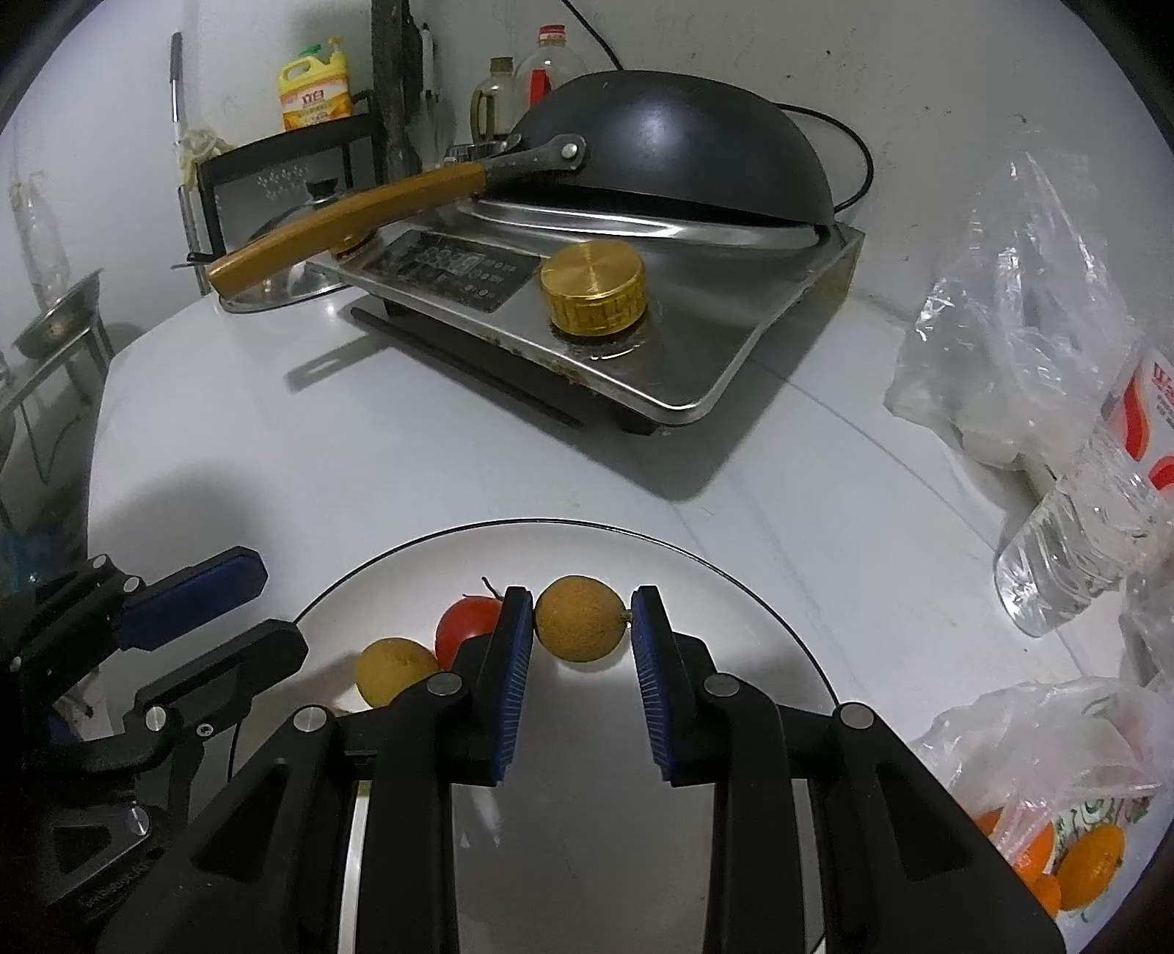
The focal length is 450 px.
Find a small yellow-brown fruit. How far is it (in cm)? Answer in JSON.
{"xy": [580, 617], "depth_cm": 11.4}
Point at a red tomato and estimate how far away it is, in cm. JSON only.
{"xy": [475, 614], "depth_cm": 12.4}
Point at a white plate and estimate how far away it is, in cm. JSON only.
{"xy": [580, 853], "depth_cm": 9.6}
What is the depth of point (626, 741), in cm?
12.1
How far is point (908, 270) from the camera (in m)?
0.365
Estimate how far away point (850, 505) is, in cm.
19.9
